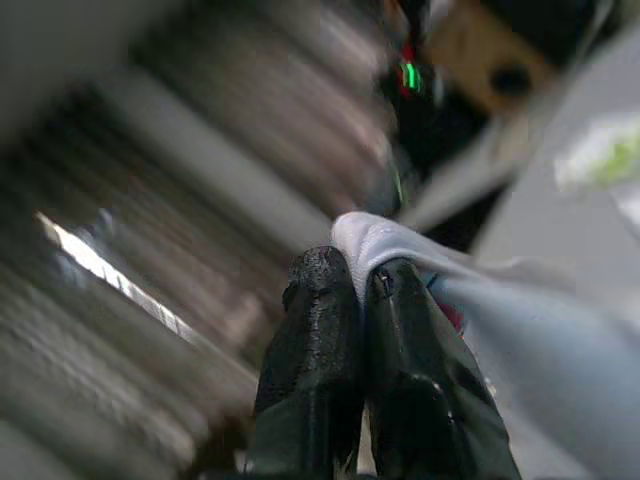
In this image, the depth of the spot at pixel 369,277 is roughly 81 millimetres.
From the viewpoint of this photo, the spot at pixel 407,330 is 64 millimetres away.
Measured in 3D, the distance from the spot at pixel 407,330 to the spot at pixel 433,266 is 34 millimetres.
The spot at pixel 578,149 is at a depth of 627 millimetres.
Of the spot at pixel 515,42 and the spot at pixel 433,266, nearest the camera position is the spot at pixel 433,266.
